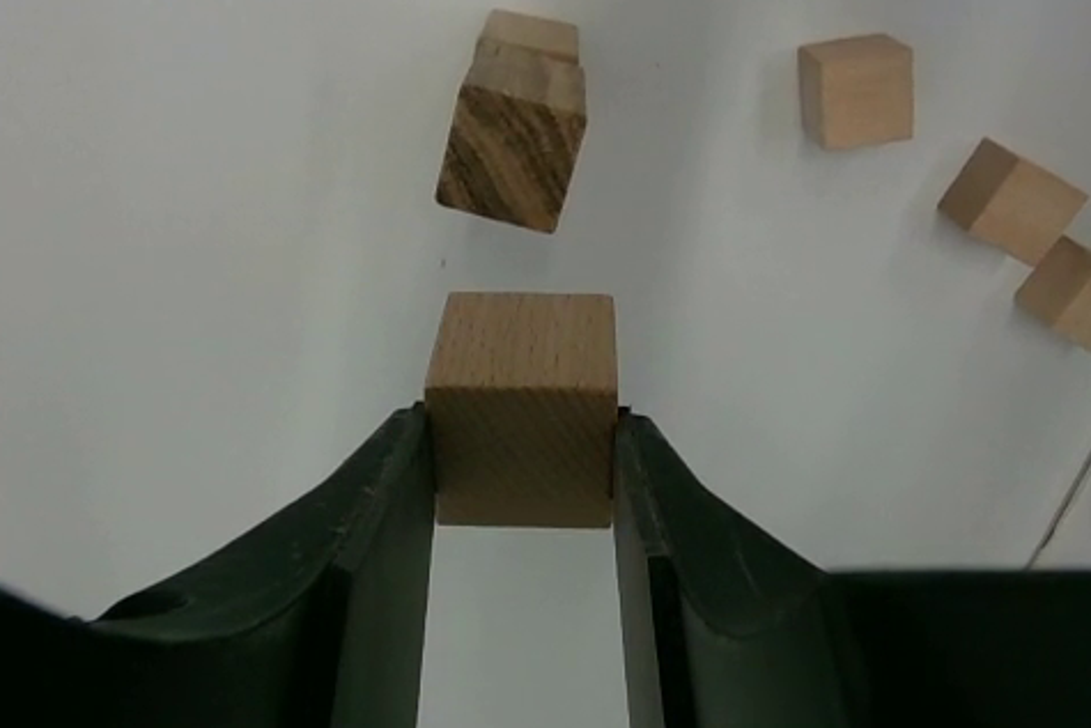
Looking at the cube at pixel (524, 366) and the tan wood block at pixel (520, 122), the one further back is the tan wood block.
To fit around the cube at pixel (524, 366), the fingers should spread 29mm.
